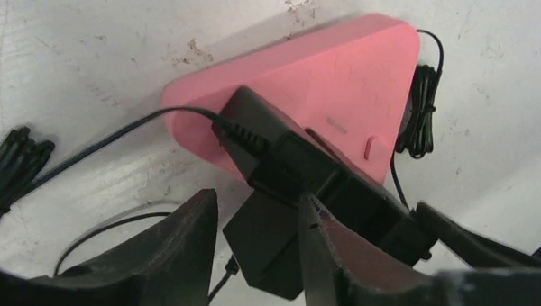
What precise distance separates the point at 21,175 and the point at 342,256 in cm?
15.7

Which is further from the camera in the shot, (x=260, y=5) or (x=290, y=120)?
(x=260, y=5)

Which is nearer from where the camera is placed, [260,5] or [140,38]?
[140,38]

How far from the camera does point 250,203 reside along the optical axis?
0.639 ft

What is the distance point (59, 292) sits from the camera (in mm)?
42

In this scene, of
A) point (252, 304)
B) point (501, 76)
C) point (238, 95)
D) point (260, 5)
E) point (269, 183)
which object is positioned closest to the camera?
point (269, 183)

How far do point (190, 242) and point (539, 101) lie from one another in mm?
384

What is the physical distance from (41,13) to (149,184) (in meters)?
0.093

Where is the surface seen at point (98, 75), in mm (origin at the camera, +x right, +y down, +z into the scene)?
(-80, -36, 181)

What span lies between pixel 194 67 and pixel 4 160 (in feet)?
0.314

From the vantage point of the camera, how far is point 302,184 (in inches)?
6.34

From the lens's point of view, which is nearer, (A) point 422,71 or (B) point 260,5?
(B) point 260,5

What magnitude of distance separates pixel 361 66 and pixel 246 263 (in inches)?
4.34

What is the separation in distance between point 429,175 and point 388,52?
15.7 cm

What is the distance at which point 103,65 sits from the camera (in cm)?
18.0

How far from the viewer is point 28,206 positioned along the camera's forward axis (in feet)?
0.598

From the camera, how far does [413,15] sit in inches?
10.24

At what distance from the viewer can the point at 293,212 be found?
176 millimetres

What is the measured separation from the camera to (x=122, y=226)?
0.206m

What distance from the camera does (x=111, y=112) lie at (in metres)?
0.188

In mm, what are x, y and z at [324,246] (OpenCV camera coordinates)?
(12, 22, 90)

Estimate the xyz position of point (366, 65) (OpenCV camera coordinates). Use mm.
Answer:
(47, -43, 192)

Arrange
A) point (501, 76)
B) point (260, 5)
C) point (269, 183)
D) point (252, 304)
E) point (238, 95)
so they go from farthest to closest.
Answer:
point (501, 76)
point (252, 304)
point (260, 5)
point (238, 95)
point (269, 183)
